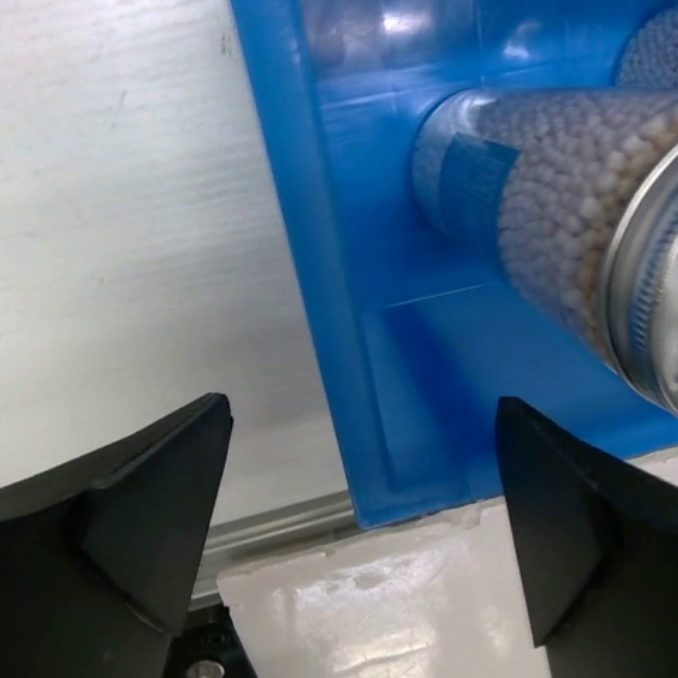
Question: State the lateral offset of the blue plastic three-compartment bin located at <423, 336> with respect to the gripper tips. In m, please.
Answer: 0.023 m to the right

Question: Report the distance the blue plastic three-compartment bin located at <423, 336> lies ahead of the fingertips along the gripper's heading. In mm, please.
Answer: Approximately 67 mm

